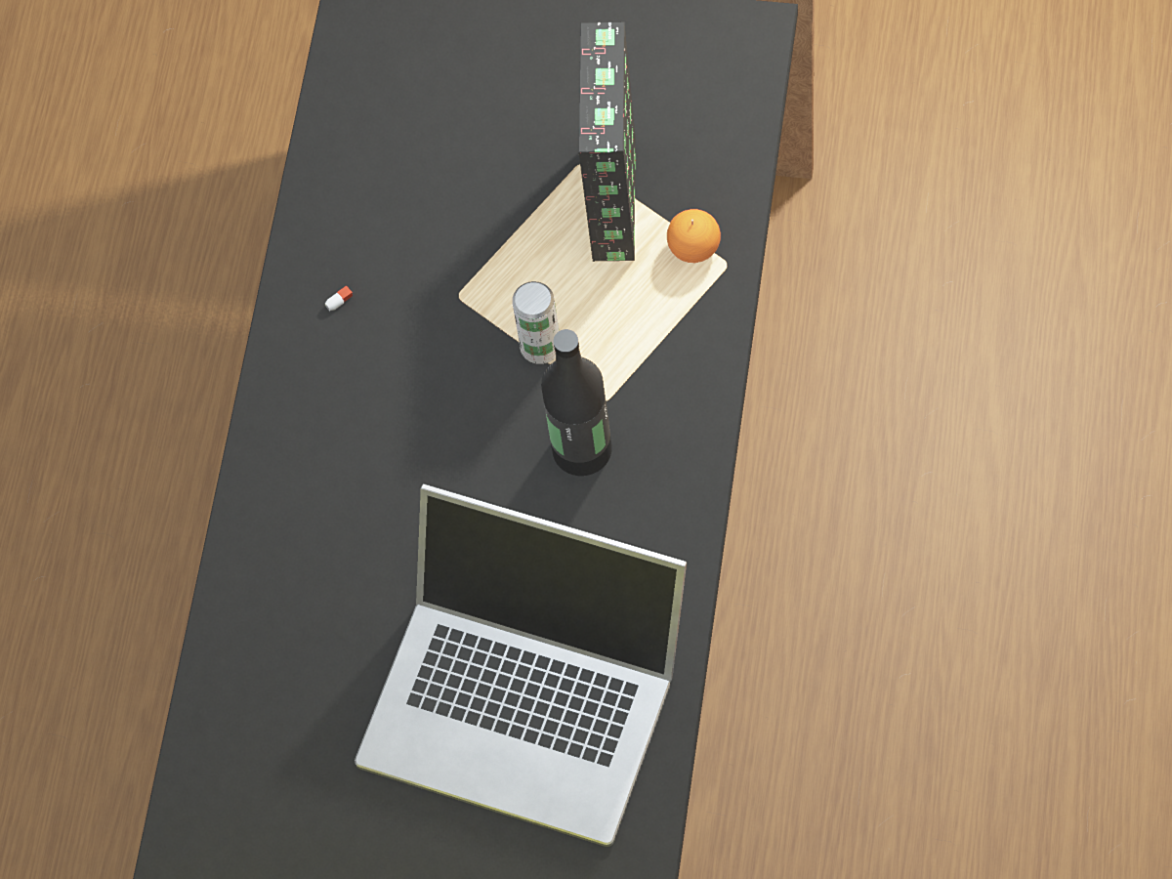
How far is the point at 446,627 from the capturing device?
12.993ft

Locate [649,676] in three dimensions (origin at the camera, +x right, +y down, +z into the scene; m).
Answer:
(0.078, 0.289, 3.917)

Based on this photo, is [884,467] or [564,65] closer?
[564,65]

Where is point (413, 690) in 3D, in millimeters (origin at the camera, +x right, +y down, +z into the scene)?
(-211, 308, 3928)

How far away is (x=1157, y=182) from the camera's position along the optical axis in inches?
192.21

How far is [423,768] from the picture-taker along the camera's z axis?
3.88m

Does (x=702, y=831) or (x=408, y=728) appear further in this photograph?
(x=702, y=831)

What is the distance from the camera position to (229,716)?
3942mm

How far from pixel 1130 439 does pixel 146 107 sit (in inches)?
63.67

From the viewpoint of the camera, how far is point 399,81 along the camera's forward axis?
4.32 metres

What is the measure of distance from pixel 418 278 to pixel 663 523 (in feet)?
1.57

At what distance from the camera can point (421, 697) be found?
3922 millimetres

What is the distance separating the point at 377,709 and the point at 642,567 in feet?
1.27

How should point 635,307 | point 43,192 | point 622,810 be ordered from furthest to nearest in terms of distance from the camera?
point 43,192 → point 635,307 → point 622,810

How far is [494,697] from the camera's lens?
3916 mm

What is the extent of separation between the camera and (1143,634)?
179.88 inches

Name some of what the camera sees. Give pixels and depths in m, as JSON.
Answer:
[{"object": "box", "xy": [606, 141], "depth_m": 3.931}, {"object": "laptop", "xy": [527, 667], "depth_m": 3.931}]

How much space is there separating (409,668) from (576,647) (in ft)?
0.68
